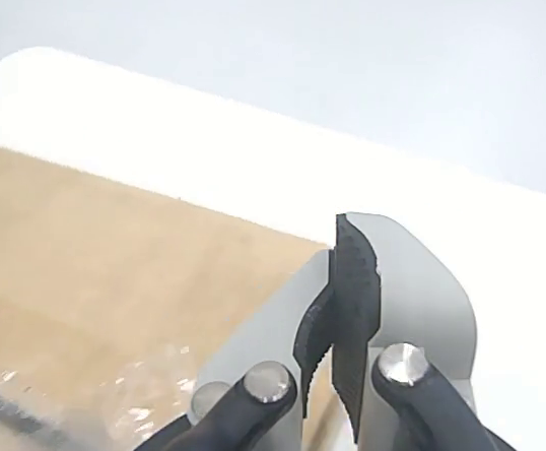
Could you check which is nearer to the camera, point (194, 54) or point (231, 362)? point (231, 362)
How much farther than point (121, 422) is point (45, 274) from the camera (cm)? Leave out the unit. 5.6
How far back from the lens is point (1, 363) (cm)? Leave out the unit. 21.7
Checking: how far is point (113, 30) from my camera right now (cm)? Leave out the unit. 190.2
